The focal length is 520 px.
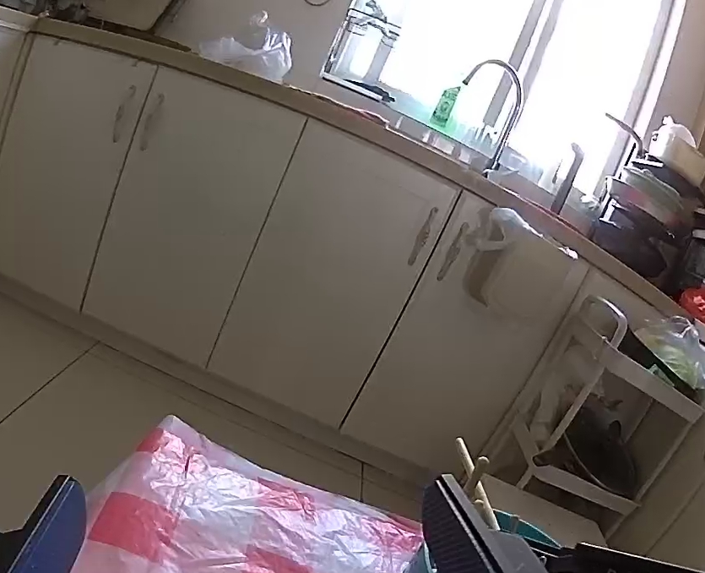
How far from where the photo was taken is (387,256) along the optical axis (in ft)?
3.90

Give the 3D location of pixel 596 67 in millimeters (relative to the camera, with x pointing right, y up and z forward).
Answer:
(934, 817, 1663)

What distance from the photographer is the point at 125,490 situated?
344 mm

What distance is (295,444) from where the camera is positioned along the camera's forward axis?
1293mm

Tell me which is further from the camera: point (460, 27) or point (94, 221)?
point (460, 27)

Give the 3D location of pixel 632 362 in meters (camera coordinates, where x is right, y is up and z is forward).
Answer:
(0.594, -0.138, 0.968)

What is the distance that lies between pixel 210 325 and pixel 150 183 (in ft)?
1.24

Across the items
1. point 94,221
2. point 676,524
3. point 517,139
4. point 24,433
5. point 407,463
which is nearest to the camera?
point 24,433

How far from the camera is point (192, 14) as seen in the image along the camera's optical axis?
1.52 m

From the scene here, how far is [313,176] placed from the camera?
3.765 ft

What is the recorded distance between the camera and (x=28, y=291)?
4.019 ft

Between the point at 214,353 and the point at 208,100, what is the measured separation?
2.035 feet

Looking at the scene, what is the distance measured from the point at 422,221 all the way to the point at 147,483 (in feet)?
3.01

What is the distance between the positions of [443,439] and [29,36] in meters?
1.50

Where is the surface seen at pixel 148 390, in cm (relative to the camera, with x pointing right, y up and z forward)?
(-50.5, -25.7, 120.5)

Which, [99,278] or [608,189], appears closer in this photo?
[99,278]

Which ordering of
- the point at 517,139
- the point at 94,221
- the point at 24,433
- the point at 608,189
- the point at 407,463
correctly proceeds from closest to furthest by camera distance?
the point at 24,433, the point at 94,221, the point at 407,463, the point at 608,189, the point at 517,139

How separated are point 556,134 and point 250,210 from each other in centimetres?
118.0

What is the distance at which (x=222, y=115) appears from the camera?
1.11 m

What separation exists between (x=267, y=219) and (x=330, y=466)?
635 millimetres

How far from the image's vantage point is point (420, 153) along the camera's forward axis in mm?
1133

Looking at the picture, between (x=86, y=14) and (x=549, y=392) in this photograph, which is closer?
(x=549, y=392)

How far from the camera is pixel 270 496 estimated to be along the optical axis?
42.3 cm
